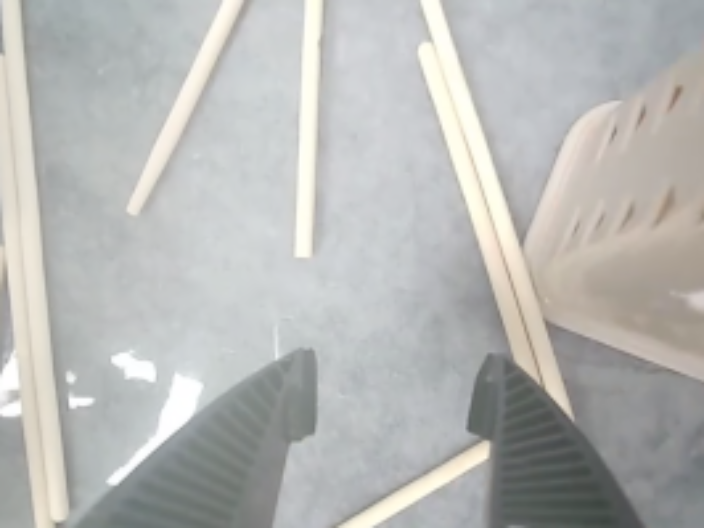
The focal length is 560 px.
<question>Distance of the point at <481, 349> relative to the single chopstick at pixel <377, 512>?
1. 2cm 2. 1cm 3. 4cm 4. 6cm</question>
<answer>4. 6cm</answer>
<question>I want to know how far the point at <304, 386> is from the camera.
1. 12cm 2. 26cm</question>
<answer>1. 12cm</answer>
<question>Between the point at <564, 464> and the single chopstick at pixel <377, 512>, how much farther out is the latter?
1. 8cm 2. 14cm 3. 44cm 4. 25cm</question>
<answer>1. 8cm</answer>
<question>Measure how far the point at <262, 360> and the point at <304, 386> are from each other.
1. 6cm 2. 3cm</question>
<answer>1. 6cm</answer>
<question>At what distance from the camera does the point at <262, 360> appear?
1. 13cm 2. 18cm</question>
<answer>2. 18cm</answer>
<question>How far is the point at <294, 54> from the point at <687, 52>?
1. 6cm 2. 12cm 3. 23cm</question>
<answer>2. 12cm</answer>
